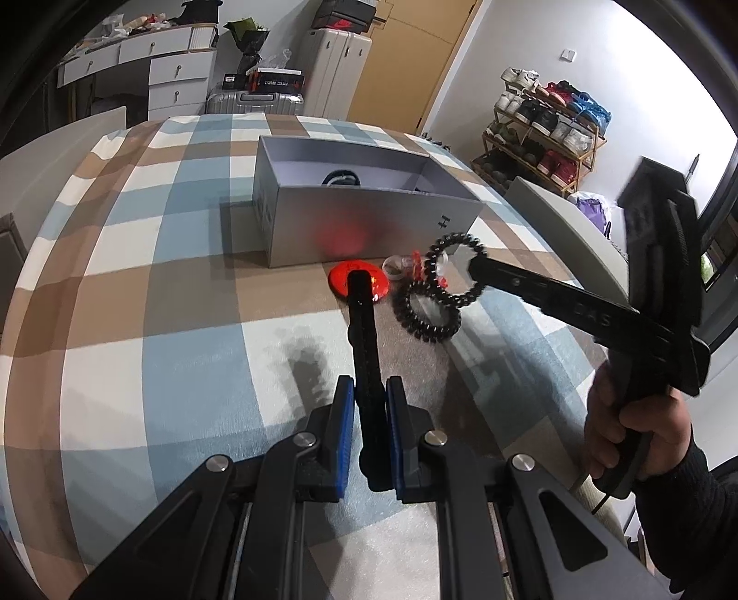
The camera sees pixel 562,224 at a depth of 41 cm.
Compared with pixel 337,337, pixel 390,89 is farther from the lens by 153 cm.
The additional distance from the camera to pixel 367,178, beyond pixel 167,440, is 17 cm.
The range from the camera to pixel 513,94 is 110 cm.
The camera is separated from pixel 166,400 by 11 cm.
